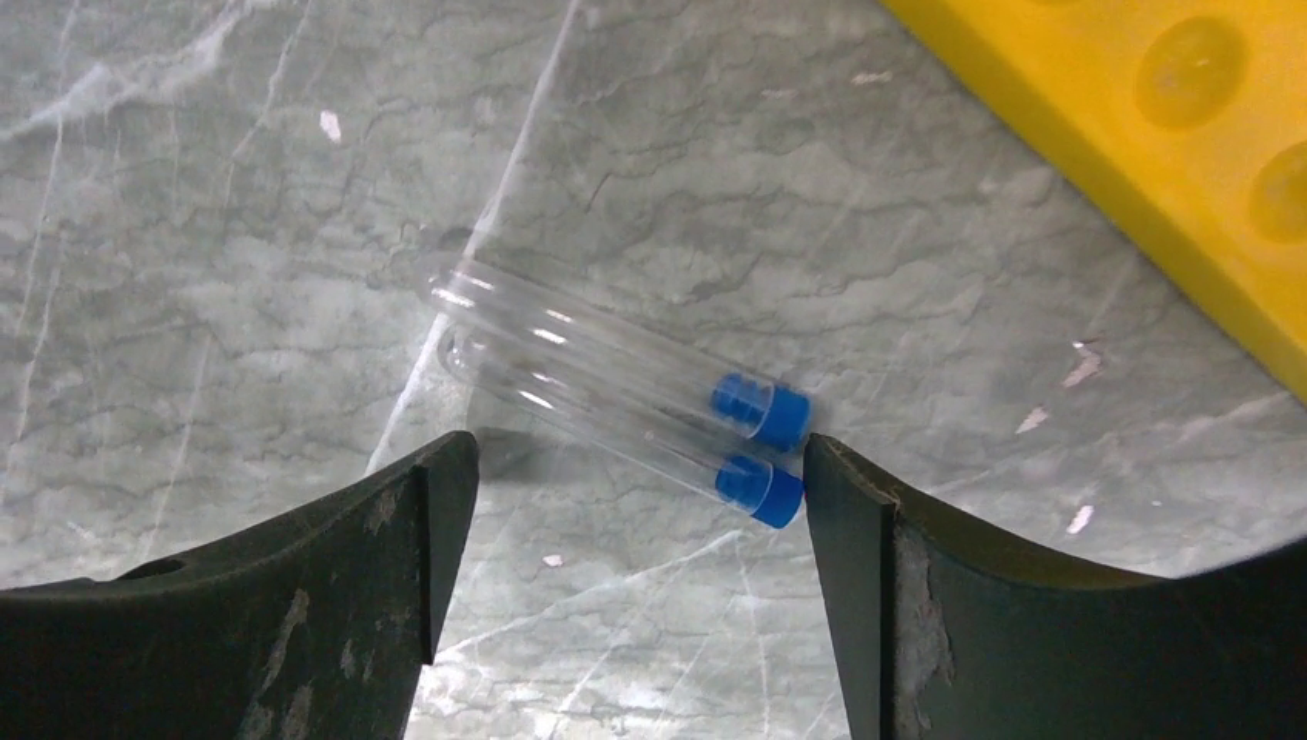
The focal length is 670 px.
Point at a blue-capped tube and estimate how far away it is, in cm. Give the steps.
Location: (537, 384)
Endpoints: (607, 448), (630, 399)
Apparent size = √((630 - 607)² + (448 - 399)²) = 54 px
Real size ≈ 1.3 cm
Distance from the camera = focal length × real size / apparent size = 670 × 1.3 / 54 = 16.1 cm
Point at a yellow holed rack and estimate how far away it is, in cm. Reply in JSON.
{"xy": [1150, 88], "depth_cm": 11.2}
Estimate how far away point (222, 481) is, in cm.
15.9
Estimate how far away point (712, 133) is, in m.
0.13
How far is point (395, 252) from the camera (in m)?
0.14
